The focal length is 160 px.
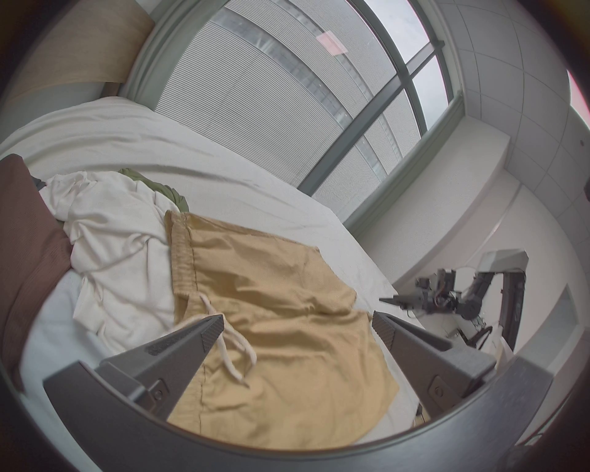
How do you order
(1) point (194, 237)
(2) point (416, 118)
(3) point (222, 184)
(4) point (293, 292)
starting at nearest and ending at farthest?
(1) point (194, 237) → (4) point (293, 292) → (3) point (222, 184) → (2) point (416, 118)

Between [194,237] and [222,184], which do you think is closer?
[194,237]

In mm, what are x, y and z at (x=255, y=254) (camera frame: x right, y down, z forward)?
(-75, 36, 299)

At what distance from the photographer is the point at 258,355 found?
17.6 centimetres

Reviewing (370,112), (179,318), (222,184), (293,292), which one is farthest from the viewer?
(370,112)

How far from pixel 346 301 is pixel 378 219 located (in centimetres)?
185.8

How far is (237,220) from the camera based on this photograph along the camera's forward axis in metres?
0.389

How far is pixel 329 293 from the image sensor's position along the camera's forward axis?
1.331ft

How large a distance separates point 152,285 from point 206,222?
0.155 metres

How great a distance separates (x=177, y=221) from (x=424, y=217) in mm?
2178

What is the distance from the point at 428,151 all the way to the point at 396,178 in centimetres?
64.0

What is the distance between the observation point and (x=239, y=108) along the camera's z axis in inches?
33.65

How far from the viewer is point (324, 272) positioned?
0.479m

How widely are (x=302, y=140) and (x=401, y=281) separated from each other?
198.2cm

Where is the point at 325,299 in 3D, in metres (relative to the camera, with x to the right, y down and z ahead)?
(0.067, 0.135, 0.325)

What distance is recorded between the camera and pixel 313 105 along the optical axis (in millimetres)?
1018

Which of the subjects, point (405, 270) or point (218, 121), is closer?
point (218, 121)

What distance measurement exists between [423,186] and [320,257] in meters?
1.977

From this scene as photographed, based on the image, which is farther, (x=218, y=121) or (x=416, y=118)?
(x=416, y=118)

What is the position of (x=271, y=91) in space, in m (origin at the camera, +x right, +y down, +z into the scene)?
(-0.157, -0.996, 0.850)

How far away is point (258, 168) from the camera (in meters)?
0.982

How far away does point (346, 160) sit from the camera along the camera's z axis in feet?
4.466

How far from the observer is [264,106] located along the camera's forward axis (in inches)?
35.71
